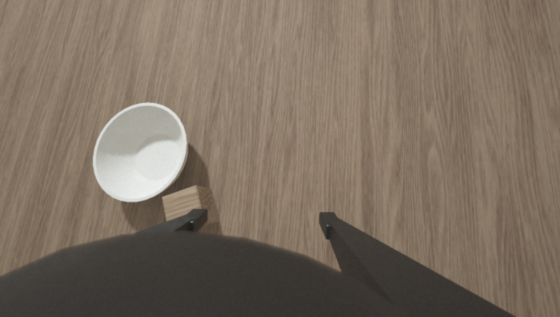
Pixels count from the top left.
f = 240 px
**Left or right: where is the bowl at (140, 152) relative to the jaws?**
Left.

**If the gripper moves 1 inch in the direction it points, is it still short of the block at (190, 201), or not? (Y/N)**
Y.

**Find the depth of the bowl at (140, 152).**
Roughly 10.6 inches.

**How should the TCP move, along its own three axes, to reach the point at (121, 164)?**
Left by 6.3 inches, up by 0.8 inches, forward by 4.5 inches.

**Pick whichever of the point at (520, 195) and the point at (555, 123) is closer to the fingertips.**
The point at (520, 195).

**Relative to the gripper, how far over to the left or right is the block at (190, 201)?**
Left by 2.8 inches.

